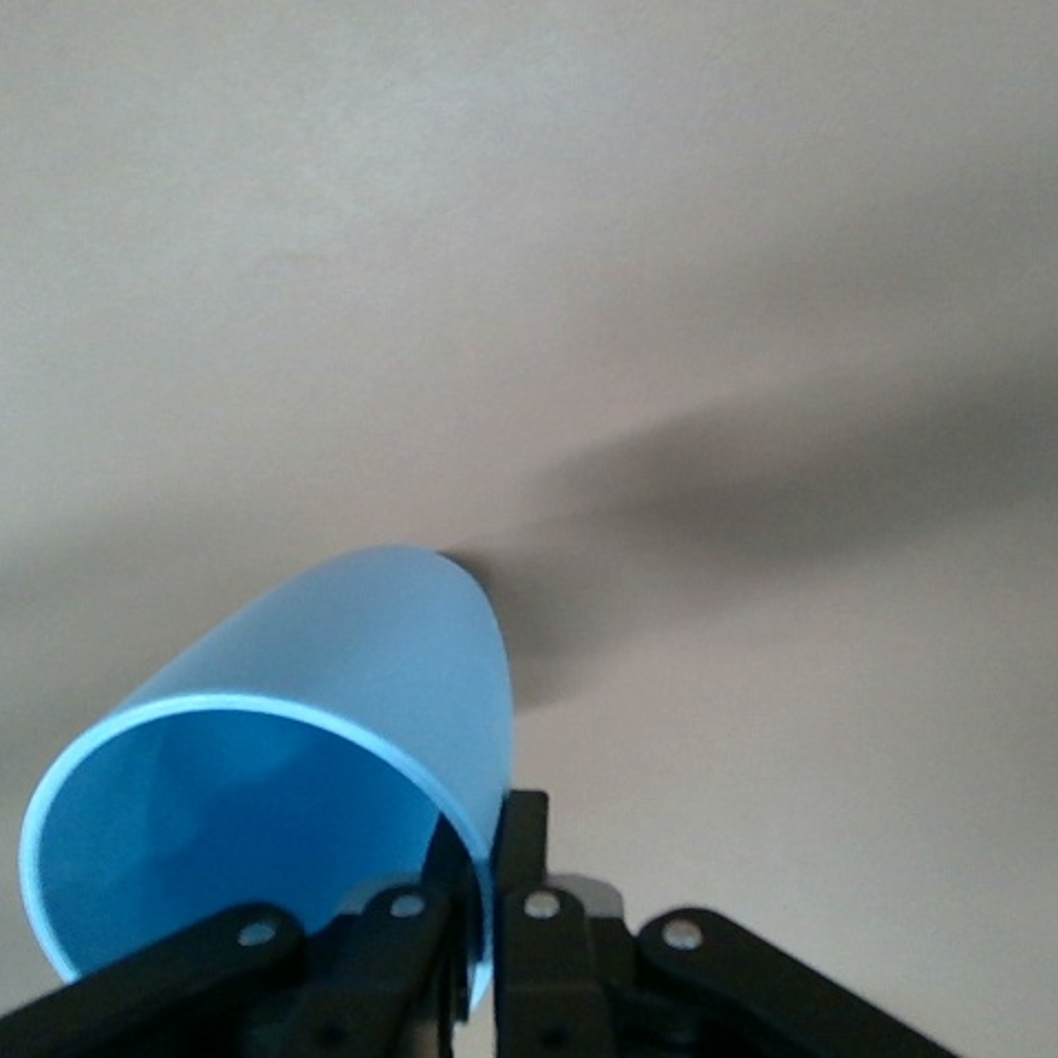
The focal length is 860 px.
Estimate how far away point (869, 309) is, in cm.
32.2
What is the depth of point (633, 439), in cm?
35.5
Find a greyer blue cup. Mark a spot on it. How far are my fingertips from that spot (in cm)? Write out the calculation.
Where the fingertips would meet: at (500, 843), depth ≈ 16.4 cm
Greyer blue cup: at (283, 770), depth ≈ 20.0 cm
Ahead = object depth − fingertip depth = 20.0 − 16.4 = 3.6 cm
Right of the fingertips ≈ -5.3 cm
Down from the fingertips ≈ -0.4 cm
Straight-line distance = √(ahead² + right² + down²) = √(3.6² + (-5.3)² + (-0.4)²) = 6.4 cm
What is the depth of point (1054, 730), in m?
0.383
